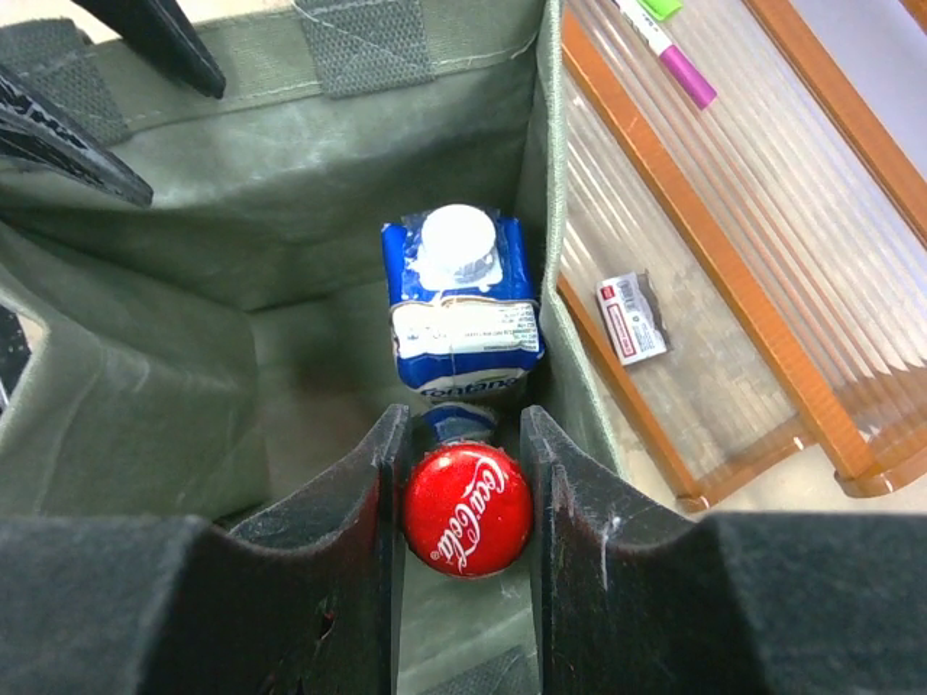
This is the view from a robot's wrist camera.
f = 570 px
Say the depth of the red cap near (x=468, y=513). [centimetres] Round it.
11 cm.
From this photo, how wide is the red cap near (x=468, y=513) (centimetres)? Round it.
3 cm.
